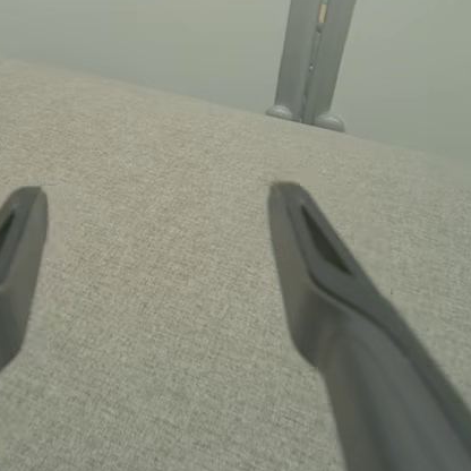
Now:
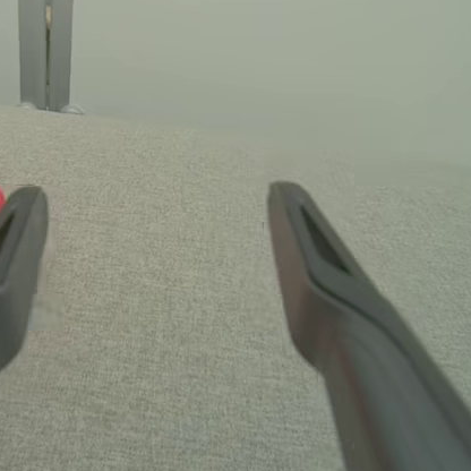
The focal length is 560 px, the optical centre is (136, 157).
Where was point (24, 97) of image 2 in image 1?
[278, 102]
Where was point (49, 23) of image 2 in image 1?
[321, 21]
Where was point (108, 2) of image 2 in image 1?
[402, 1]
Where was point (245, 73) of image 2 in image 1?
out of view
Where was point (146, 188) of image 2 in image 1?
out of view
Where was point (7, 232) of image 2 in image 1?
on the gripper
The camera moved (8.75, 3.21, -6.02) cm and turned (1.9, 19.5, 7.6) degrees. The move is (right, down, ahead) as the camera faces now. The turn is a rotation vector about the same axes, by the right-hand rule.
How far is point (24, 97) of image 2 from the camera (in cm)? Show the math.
In image 1: (278, 102)
Lens distortion: small
With the camera's turn undone = (278, 102) rotated by (-1.9, -19.5, -7.6) degrees = (78, 117)
Disparity in x = 78 - 24 = 54 px
Pixels from centre = 78 - 136 = -58 px
Depth = (focal length * move right - pixels from centre * move ahead) / disparity = (560 * 8.75 - (-58) * (-6.02)) / 54 = (4900 - 349.16) / 54 = 4550.84 / 54 = 84.3 cm
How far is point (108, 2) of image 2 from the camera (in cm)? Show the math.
In image 1: (402, 1)
Lens distortion: small
With the camera's turn undone = (402, 1) rotated by (-1.9, -19.5, -7.6) degrees = (174, 15)
Disparity in x = 174 - 108 = 66 px
Pixels from centre = 174 - 136 = 38 px
Depth = (focal length * move right - pixels from centre * move ahead) / disparity = (560 * 8.75 - 38 * (-6.02)) / 66 = (4900 - (-228.76)) / 66 = 5128.76 / 66 = 77.7 cm
